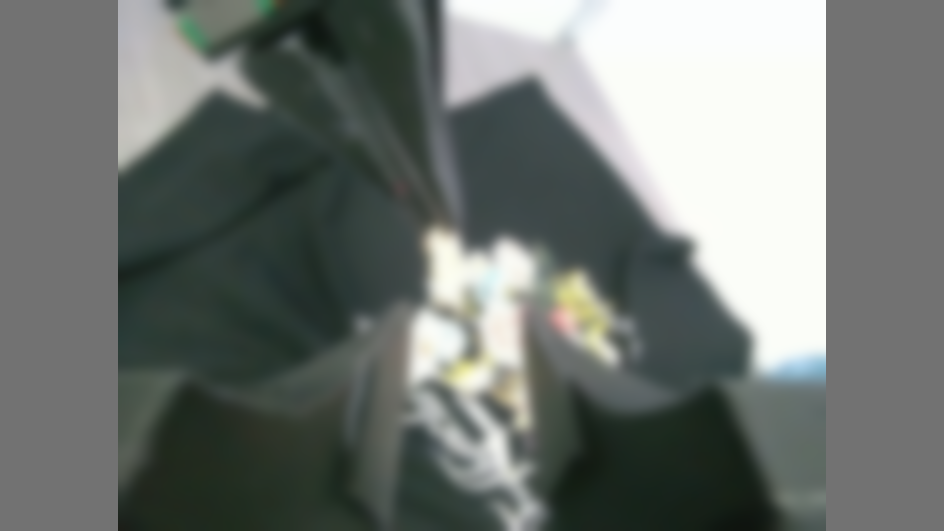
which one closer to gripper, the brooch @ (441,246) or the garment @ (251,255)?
the brooch
